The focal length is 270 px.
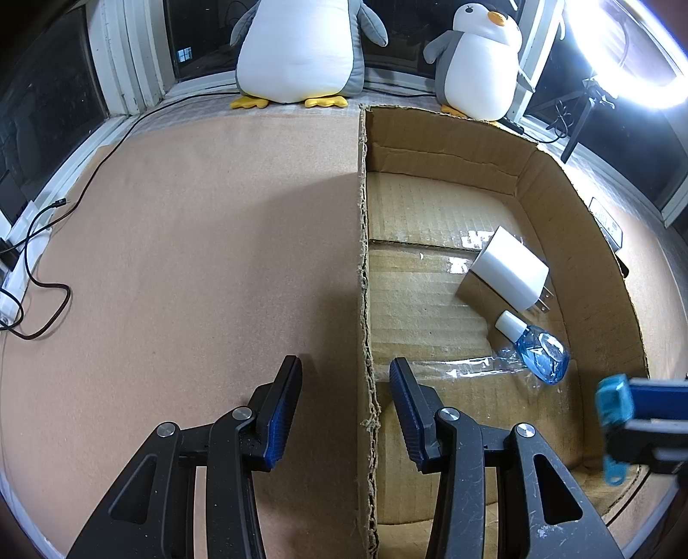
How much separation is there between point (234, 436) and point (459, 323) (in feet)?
0.423

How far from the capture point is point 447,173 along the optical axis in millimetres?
199

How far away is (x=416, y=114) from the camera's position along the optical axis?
0.160 m

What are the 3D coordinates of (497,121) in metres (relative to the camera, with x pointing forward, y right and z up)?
(0.336, 0.266, 0.301)

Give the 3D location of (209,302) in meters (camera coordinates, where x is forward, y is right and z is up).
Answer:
(0.144, -0.082, -0.006)

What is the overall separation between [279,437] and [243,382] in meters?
0.058

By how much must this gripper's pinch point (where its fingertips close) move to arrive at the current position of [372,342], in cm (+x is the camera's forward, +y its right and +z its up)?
(0.6, 1.4, 0.9)

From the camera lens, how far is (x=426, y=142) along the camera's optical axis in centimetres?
18.0

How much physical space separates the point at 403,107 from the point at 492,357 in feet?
0.589

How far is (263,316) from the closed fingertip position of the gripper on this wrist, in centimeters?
5.2

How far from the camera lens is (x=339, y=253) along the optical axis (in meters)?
0.166

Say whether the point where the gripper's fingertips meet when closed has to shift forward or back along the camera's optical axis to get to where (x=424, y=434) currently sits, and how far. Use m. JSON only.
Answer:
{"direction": "back", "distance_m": 0.060}

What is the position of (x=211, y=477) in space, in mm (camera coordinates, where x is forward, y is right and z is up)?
(49, -34, -47)

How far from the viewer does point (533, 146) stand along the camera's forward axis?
0.527 feet

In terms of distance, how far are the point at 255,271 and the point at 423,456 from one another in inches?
5.29

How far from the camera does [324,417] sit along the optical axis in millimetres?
120

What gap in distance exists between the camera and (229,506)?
42 millimetres

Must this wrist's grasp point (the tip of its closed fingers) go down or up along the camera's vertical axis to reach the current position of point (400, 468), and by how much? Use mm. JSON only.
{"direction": "down", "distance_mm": 50}

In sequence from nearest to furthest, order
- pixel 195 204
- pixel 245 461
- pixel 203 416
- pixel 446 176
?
pixel 245 461, pixel 203 416, pixel 195 204, pixel 446 176

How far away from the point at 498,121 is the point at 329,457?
0.522m

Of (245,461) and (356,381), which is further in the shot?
(356,381)

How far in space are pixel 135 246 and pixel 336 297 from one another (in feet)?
0.547

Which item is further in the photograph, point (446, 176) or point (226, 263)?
point (446, 176)

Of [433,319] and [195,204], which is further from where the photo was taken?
[195,204]

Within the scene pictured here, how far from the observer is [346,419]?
0.395 feet

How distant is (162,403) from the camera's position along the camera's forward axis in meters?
0.113

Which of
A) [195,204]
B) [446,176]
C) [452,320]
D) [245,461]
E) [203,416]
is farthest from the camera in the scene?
[446,176]
